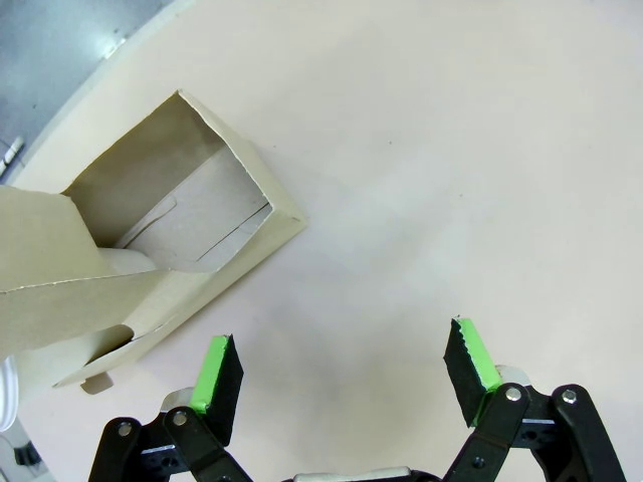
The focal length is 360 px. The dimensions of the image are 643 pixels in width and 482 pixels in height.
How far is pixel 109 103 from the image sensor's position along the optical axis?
0.907 feet

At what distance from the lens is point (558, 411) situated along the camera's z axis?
0.269 feet

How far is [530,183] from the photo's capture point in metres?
0.223

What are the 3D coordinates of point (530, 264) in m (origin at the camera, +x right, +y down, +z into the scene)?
(0.143, 0.012, 0.221)

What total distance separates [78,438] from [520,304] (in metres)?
0.404

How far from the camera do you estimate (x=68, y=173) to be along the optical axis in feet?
0.916

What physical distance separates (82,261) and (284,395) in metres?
0.162

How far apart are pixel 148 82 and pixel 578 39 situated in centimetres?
37.6

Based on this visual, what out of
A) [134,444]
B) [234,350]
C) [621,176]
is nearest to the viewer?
[134,444]

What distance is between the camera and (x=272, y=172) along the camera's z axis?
24.9 centimetres

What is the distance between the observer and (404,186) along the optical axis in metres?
0.236

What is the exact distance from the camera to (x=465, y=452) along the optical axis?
7.5cm

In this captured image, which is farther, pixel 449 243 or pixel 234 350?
pixel 449 243

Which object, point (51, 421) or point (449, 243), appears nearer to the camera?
point (449, 243)

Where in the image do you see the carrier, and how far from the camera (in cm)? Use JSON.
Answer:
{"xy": [192, 226], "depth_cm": 25.6}

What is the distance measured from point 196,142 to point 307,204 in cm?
8.6

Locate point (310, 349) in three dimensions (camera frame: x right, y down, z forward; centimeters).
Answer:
(-0.7, 7.0, 23.9)

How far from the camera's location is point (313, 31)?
0.252 meters
